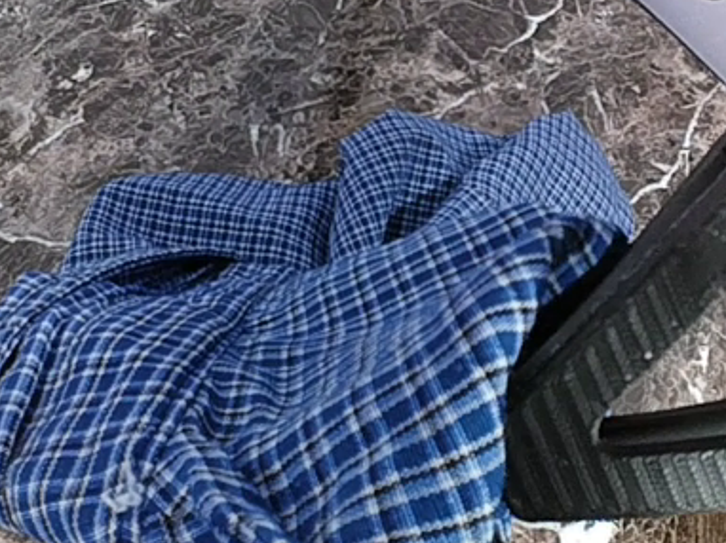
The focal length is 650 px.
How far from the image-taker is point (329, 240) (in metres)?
0.308

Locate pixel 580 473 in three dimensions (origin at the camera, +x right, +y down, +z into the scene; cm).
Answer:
(3.0, 2.9, 8.5)

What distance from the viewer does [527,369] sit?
92 mm

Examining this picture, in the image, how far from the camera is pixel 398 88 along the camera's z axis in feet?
1.449

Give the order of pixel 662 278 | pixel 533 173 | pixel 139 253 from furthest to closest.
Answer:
pixel 533 173 → pixel 139 253 → pixel 662 278

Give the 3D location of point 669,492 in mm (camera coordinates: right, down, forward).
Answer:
(42, 32, 81)

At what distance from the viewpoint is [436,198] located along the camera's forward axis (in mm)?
331

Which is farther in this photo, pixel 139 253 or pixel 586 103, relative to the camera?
pixel 586 103

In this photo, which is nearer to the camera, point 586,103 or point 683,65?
point 586,103

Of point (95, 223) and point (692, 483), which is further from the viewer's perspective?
point (95, 223)

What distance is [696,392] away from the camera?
0.395m

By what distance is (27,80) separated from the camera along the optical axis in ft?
1.271

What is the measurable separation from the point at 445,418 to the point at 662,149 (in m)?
0.468

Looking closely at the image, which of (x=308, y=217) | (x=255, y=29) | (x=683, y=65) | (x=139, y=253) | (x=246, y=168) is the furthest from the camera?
(x=683, y=65)

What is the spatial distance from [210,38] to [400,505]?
0.414 meters

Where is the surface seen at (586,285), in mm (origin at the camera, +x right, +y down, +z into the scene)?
(34, 3, 97)

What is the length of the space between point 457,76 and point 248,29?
0.156 m

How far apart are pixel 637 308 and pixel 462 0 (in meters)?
0.468

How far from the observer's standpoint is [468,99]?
45.2cm

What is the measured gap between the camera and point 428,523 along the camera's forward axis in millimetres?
74

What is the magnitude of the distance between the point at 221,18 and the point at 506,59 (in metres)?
0.218

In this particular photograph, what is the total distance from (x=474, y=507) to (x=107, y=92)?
396 mm

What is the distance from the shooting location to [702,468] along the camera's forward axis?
0.080m
